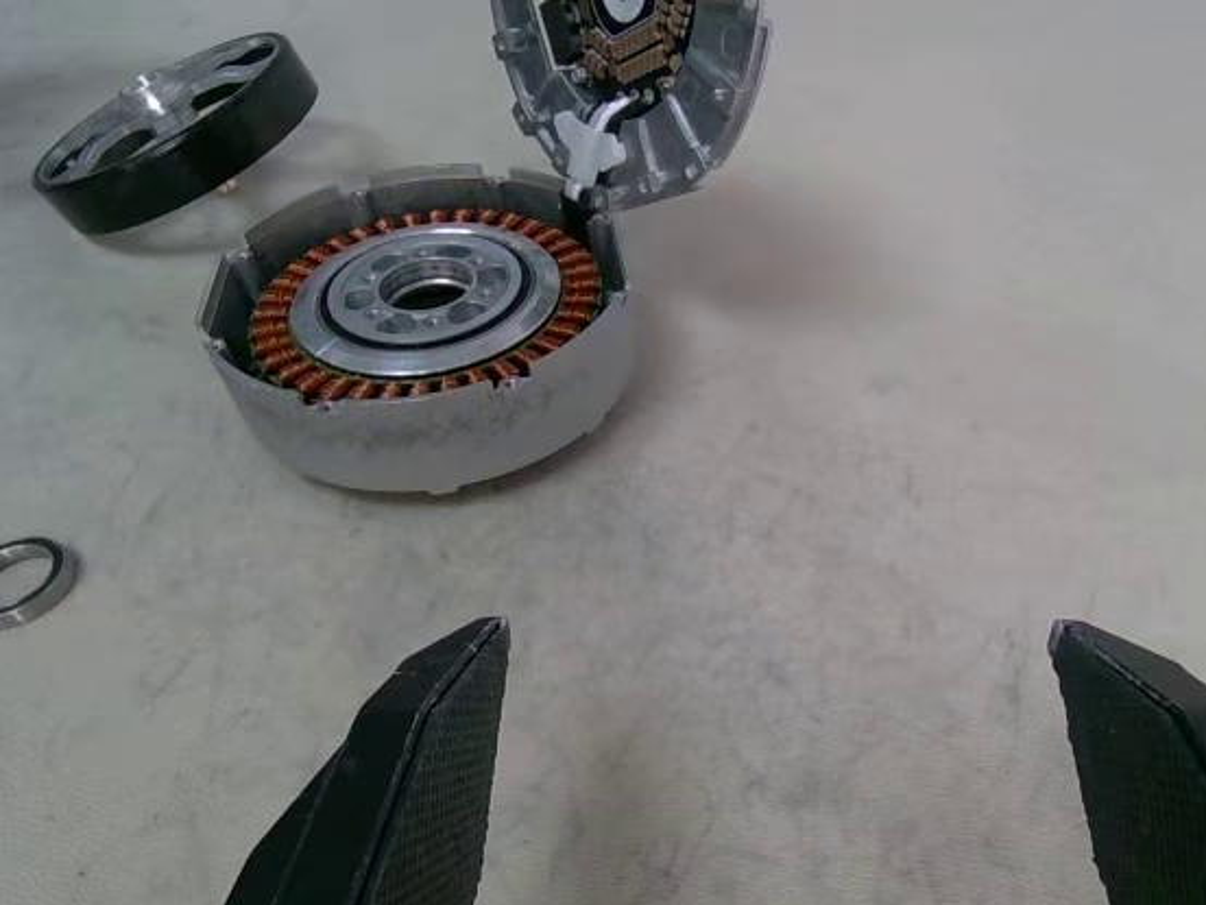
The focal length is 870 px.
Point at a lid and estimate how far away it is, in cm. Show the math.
Position in the image: (637, 88)
Edge pixels: (515, 104), (751, 104)
Size in the image = 751 − 515 = 236 px
Actual size ≈ 5.5 cm
Depth = focal length × actual size / size in the image = 870 × 5.5 / 236 = 20.3 cm
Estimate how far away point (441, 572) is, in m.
0.162
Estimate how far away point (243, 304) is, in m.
0.192
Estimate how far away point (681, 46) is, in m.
0.189
